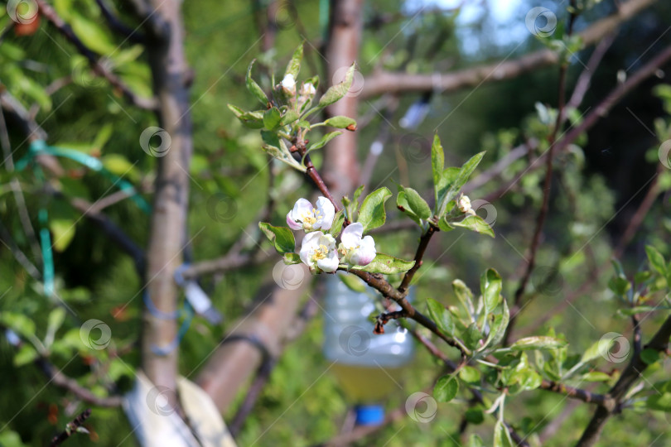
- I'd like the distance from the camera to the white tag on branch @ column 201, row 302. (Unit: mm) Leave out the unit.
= 1046
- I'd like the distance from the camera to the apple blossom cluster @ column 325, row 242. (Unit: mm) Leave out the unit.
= 585
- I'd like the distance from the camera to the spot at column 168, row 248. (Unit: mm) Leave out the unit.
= 997
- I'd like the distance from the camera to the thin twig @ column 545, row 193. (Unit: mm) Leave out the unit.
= 792
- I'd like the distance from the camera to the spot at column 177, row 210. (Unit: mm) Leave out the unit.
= 997
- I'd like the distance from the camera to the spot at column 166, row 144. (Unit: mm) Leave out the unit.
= 991
